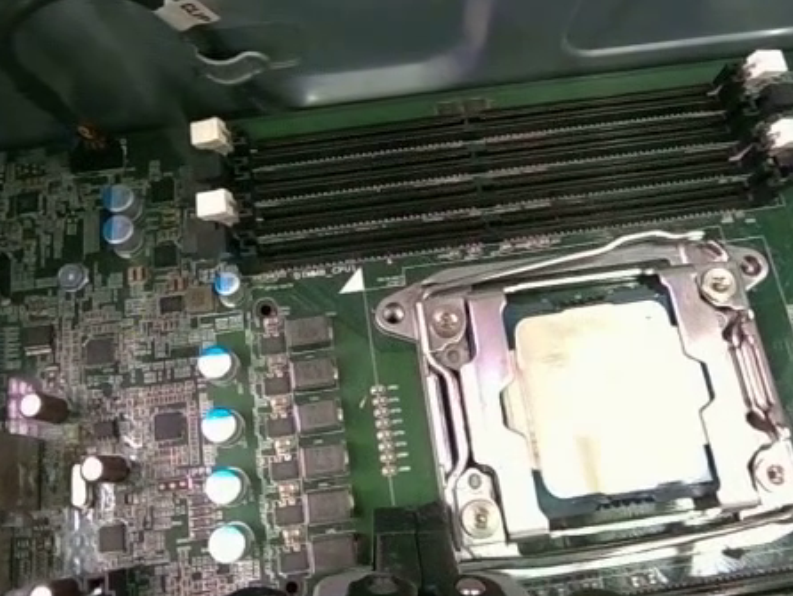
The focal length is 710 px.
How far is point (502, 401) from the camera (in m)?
0.167
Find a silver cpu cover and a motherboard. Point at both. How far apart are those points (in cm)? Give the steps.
Silver cpu cover: at (608, 418), depth ≈ 16.4 cm
Motherboard: at (244, 337), depth ≈ 17.9 cm
Offset in the image plane ≈ 8.9 cm
Depth offset = 17.9 - 16.4 = 1.5 cm
Straight-line distance = sqrt(offset in the image plane^2 + depth offset^2) = sqrt(8.9^2 + 1.5^2) = 9.0 cm
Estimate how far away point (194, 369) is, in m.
0.177
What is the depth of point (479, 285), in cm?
18.0
